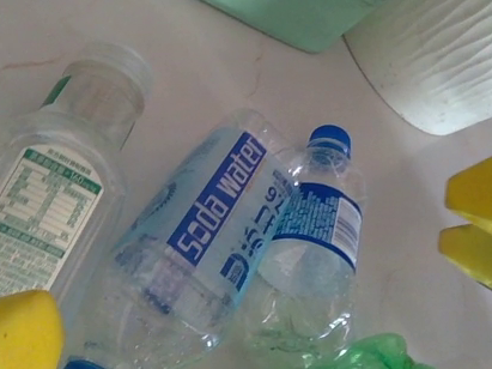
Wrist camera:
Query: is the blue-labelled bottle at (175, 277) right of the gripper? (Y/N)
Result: N
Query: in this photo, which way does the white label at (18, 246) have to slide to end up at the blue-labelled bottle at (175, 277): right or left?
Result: right
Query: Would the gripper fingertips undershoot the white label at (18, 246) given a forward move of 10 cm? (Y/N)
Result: N
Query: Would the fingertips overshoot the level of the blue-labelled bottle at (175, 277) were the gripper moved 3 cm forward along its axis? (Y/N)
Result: N
